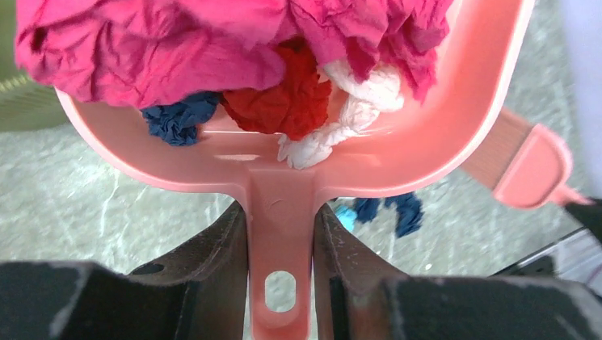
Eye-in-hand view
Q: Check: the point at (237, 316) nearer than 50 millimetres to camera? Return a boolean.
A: false
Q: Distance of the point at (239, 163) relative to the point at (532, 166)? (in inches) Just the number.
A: 14.5
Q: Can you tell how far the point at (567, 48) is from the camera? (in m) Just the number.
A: 0.685
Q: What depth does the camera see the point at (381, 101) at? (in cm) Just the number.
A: 12.0
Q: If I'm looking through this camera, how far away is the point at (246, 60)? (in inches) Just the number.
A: 3.6
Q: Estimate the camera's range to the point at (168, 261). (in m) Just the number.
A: 0.082
